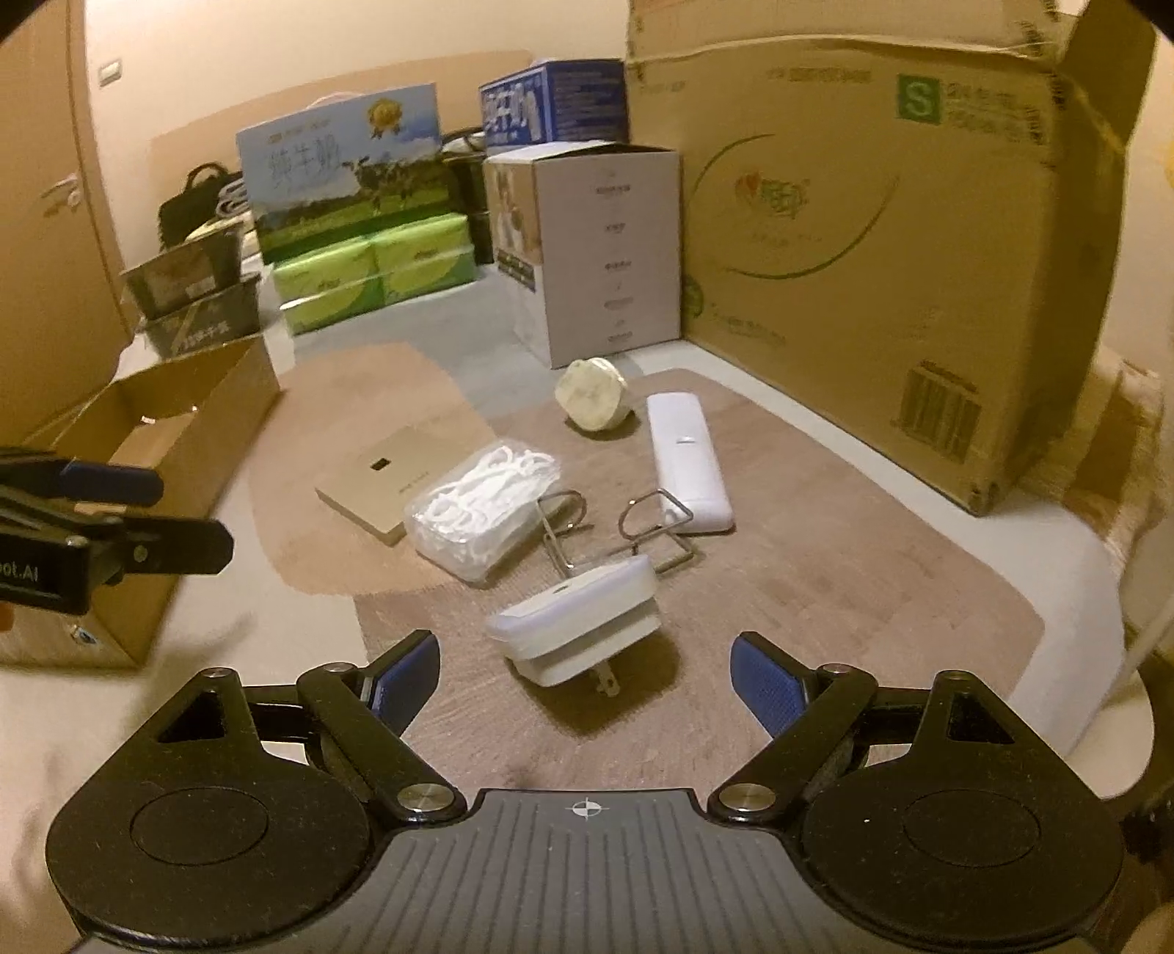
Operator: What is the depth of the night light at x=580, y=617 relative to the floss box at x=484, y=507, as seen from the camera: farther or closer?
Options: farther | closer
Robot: closer
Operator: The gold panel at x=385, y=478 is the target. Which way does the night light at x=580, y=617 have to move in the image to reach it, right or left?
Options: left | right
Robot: left
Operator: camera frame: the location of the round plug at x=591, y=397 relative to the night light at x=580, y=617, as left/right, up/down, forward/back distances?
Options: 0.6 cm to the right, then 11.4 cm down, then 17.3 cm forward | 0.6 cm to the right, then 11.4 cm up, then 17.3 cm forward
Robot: 0.6 cm to the right, then 11.4 cm up, then 17.3 cm forward
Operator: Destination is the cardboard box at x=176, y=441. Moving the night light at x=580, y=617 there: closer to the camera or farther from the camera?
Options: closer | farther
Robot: farther
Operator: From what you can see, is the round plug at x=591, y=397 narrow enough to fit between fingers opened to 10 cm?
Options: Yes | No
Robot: Yes
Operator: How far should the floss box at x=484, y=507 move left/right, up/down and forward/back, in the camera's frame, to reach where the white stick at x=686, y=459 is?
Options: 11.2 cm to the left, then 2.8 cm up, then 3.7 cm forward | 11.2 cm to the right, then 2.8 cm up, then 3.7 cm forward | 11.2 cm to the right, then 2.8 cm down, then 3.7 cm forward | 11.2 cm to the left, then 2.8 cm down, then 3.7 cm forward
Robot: 11.2 cm to the right, then 2.8 cm up, then 3.7 cm forward
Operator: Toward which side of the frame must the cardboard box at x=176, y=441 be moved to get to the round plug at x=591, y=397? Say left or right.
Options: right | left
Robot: right
